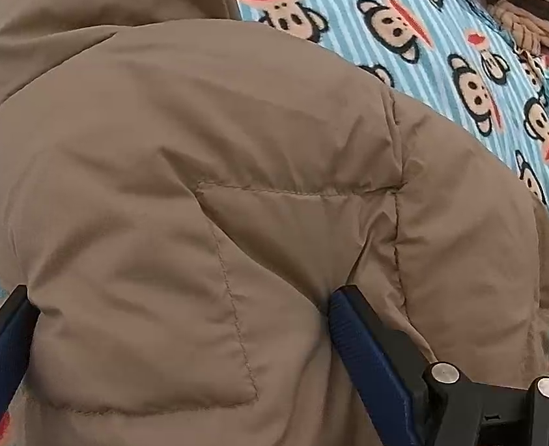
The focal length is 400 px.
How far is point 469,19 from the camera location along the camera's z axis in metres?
0.434

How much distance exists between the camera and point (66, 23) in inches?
4.69

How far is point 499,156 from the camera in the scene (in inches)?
14.43

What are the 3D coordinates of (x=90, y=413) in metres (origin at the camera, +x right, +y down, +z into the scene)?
(-0.044, 0.051, 0.087)

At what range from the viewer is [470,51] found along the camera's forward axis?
403 millimetres

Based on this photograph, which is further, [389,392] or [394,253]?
[394,253]

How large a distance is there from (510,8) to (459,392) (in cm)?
62.5

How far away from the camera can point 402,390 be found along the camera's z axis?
0.267ft

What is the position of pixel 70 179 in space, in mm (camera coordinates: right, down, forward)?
(-52, -11, 93)

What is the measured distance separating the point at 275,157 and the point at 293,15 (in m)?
0.265

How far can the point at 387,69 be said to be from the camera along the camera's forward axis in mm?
342

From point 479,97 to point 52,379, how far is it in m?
0.434

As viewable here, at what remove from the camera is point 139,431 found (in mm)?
87

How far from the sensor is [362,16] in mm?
362

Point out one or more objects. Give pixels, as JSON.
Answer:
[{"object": "folded tan jacket", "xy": [215, 226]}]

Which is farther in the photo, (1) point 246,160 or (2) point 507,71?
(2) point 507,71

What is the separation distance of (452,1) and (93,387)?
54.7 centimetres
